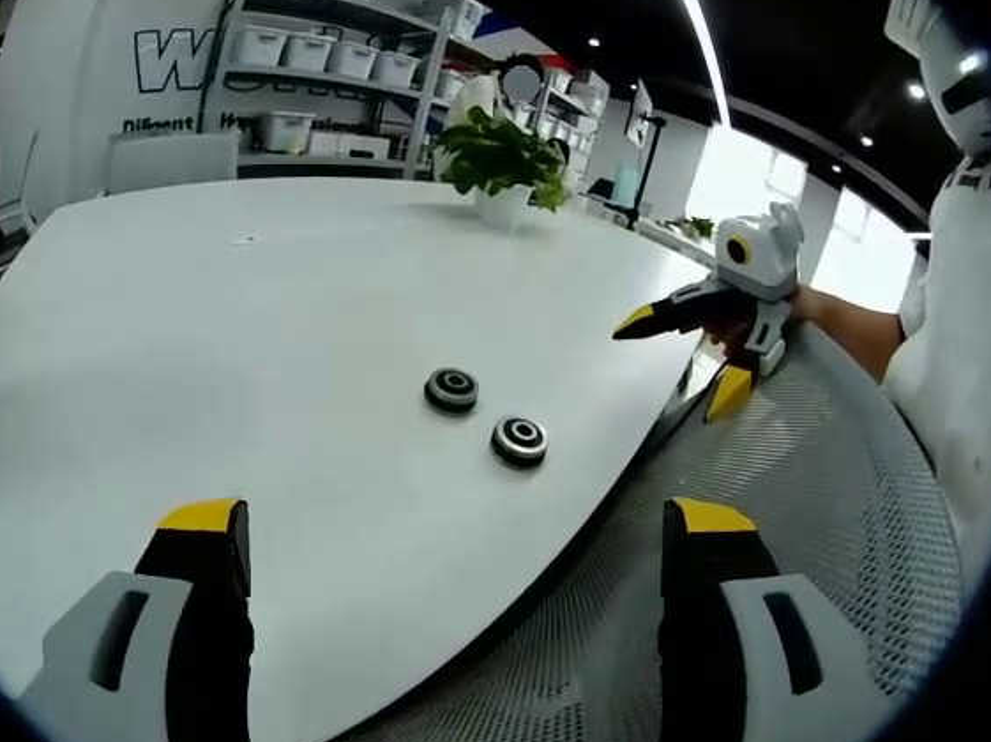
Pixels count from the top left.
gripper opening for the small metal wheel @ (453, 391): 4 cm.
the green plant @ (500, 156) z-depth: 86 cm.
